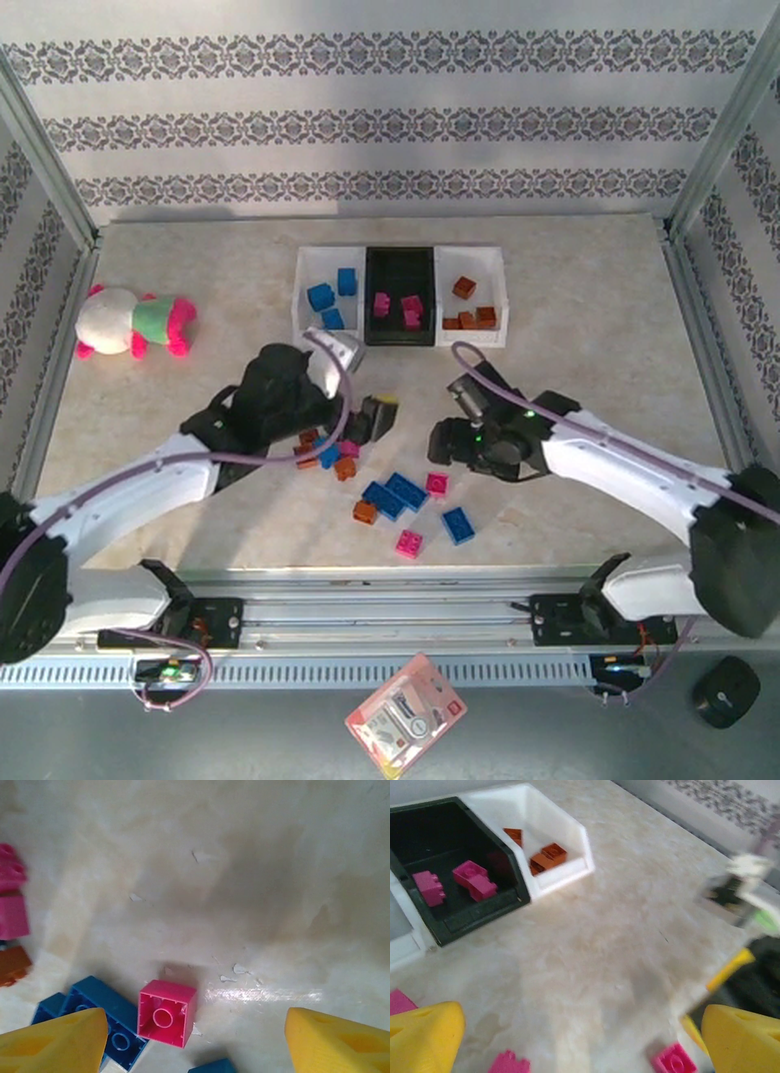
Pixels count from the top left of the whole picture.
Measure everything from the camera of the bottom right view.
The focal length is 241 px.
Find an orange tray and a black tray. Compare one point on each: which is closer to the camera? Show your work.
Orange tray: pixel (567, 871), depth ≈ 34.8 cm
Black tray: pixel (482, 917), depth ≈ 28.1 cm
Depths: 28.1 < 34.8
Closer: black tray
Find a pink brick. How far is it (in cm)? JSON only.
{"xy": [674, 1062], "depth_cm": 24.3}
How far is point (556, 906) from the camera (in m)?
0.36
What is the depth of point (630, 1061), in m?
0.25
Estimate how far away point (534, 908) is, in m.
0.34
